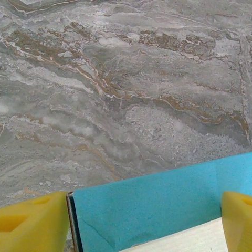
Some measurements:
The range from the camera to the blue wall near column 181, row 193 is 3.5 inches.
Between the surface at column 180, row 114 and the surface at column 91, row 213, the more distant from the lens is the surface at column 180, row 114.
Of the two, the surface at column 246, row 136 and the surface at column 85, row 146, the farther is the surface at column 246, row 136.
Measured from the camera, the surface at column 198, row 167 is 3.7 inches away.
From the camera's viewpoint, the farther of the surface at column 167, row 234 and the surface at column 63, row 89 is the surface at column 63, row 89.
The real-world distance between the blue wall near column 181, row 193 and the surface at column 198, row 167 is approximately 0.6 inches.
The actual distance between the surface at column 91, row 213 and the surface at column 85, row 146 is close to 5.5 inches.
